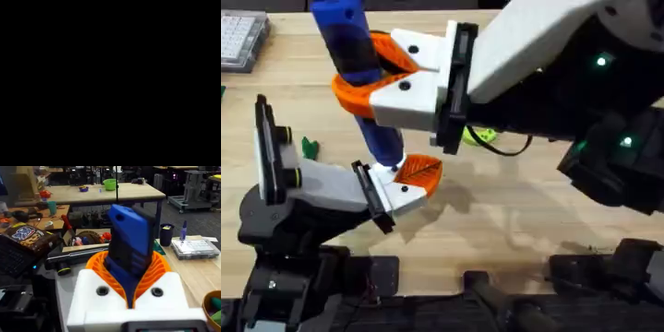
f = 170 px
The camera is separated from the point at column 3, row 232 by 3.5ft.
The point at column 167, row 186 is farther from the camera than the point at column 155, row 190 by 8.2ft.
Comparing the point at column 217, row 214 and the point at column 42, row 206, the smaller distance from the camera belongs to the point at column 42, row 206.
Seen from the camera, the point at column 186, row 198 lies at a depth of 16.6ft.
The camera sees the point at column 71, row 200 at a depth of 8.3ft.
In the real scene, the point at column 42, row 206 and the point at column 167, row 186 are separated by 15.4ft, point to point.
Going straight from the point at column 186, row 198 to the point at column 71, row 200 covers 13.1ft.
